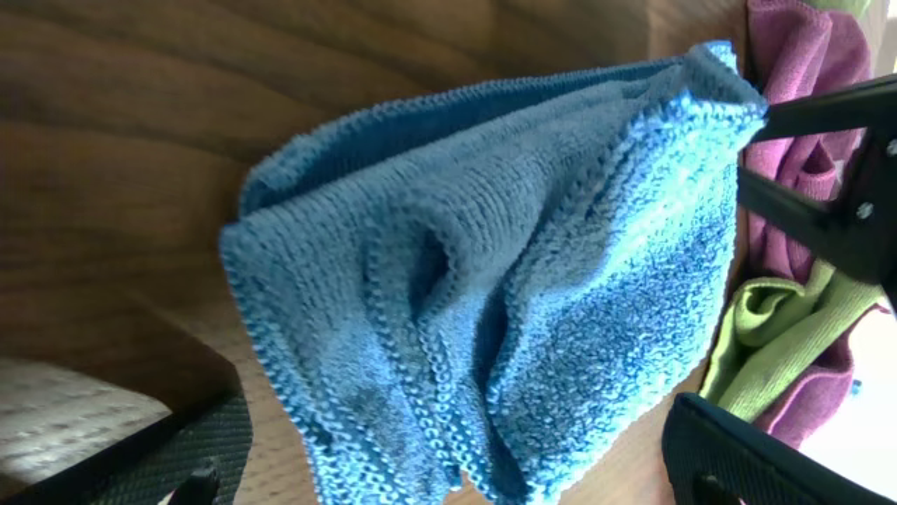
You're looking through the wrist camera. How would you move to aim straight at the blue weave at [478, 243], in metres? 0.006 right and 0.037 up
Advance the TCP 0.11 metres along its approach direction: would it remain short of the cloth at [786, 317]? yes
Is the cloth at [786, 317] found on the right side of the jaws from the camera's view? yes
